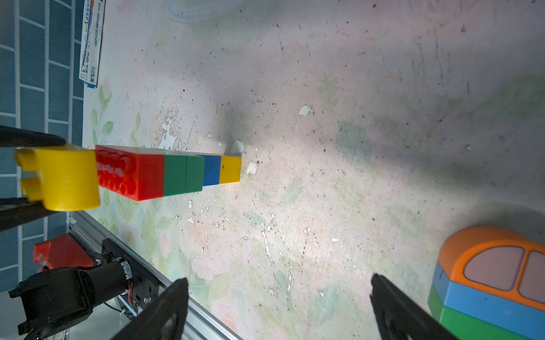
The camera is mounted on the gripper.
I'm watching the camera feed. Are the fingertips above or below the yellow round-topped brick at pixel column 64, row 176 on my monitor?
The fingertips appear below the yellow round-topped brick at pixel column 64, row 176 in the picture.
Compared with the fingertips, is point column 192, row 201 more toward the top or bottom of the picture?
Point column 192, row 201 is closer to the top edge than the fingertips.
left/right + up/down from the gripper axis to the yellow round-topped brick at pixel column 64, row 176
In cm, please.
Move the gripper 11.9 cm left and 3.9 cm up.
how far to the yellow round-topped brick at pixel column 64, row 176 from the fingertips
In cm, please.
That's about 12.9 cm.
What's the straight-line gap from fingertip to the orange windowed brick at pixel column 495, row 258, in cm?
roughly 15.0 cm
